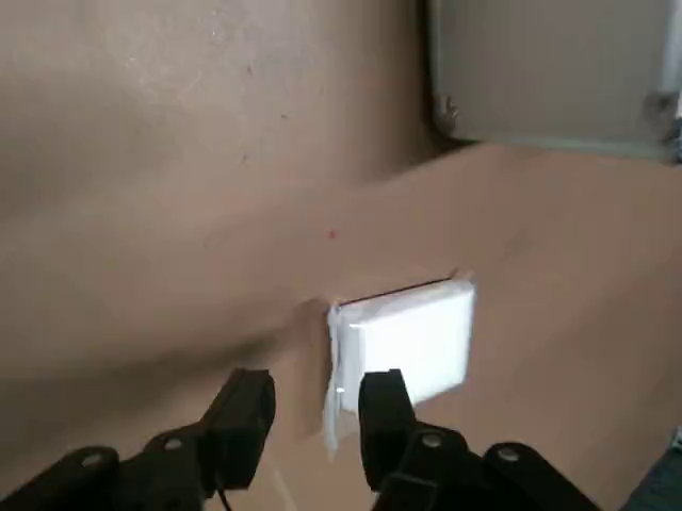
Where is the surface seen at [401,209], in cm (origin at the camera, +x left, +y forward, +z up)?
(-3.2, 23.6, 2.9)

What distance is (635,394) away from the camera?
589 mm

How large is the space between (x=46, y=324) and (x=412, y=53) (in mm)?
204

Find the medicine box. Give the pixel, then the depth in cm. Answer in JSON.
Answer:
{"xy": [411, 335], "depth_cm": 24.0}

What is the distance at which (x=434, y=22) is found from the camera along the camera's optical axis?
197mm

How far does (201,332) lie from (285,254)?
54mm

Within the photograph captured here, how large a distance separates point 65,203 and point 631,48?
0.203 meters

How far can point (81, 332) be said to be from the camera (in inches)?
6.48

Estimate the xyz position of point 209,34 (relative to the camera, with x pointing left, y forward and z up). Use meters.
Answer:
(0.051, 0.155, 0.086)

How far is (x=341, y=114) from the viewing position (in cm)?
19.6

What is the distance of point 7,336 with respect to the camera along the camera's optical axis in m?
0.151

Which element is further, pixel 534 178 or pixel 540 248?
pixel 540 248

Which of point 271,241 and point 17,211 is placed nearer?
point 17,211

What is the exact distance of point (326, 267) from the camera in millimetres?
220

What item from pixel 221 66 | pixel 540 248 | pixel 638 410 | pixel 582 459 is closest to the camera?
pixel 221 66

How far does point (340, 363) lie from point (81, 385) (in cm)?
12.1

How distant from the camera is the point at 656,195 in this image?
0.418 meters

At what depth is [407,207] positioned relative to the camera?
0.780ft
